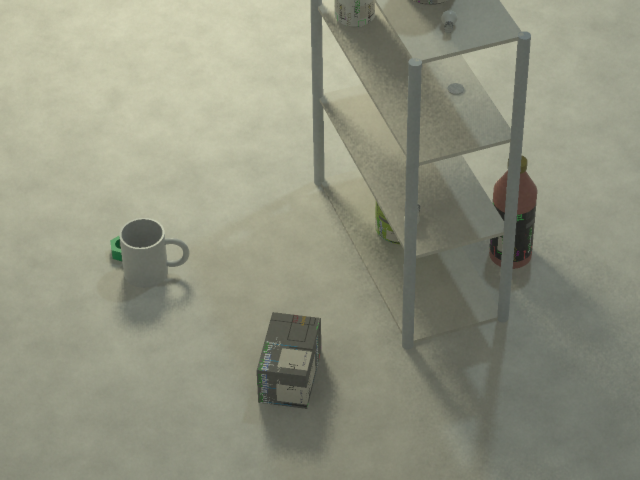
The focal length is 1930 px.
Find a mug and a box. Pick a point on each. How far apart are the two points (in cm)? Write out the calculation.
Mug: at (147, 252), depth ≈ 298.1 cm
Box: at (289, 360), depth ≈ 282.2 cm
Gap across the image ≈ 27.1 cm
Depth gap = 298.1 - 282.2 = 15.9 cm
Total distance = sqrt(gap across the image^2 + depth gap^2) = sqrt(27.1^2 + 15.9^2) = 31.4 cm
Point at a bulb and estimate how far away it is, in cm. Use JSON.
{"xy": [449, 20], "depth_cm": 258.9}
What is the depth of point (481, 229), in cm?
284.7
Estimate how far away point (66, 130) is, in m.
3.31
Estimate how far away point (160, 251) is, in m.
3.00
